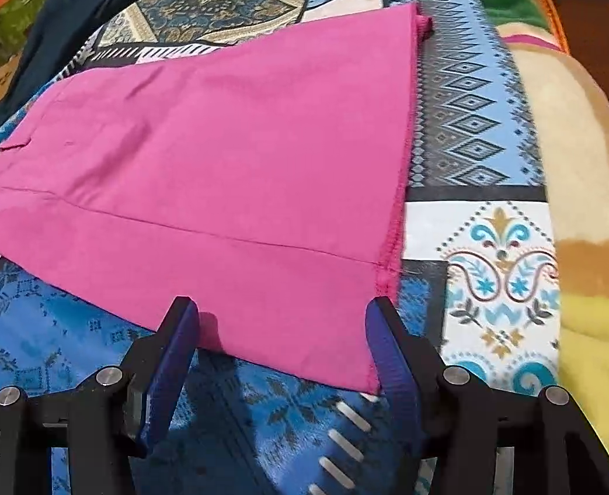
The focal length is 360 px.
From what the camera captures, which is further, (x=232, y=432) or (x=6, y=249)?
(x=6, y=249)

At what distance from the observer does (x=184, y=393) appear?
113mm

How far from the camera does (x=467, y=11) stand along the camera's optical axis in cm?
21.9

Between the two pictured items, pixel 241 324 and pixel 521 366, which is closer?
pixel 521 366

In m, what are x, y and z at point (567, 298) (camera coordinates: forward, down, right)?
(0.106, 0.021, 0.097)

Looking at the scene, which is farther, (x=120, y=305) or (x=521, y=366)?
(x=120, y=305)

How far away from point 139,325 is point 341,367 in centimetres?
7.6

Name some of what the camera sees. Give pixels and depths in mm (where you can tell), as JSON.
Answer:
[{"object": "yellow-beige blanket", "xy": [605, 193]}, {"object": "pants", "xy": [208, 193], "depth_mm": 163}]

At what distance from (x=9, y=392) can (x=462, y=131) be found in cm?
19.0

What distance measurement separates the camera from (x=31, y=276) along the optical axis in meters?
0.140

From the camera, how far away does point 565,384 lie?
93mm

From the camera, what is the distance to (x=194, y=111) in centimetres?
20.4

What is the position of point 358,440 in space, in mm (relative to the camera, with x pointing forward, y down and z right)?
(100, 60, 18)

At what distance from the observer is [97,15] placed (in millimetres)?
340

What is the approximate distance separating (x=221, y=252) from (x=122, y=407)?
0.271ft

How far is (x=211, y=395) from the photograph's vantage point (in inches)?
4.41

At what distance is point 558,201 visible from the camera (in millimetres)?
122
